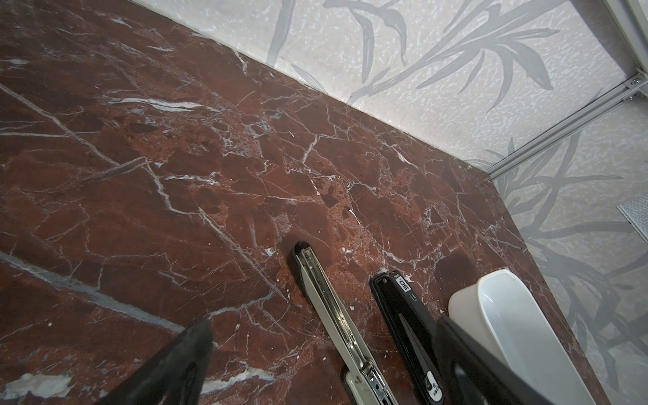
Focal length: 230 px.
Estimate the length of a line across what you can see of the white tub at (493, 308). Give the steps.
Actual span ≈ 21.2 cm
Edge pixels: (470, 286), (584, 384)
Apparent span = √((584 − 470)² + (384 − 286)²) = 150 px
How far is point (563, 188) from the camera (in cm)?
65.4
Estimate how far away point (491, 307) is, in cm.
41.3
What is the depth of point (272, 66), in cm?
49.3
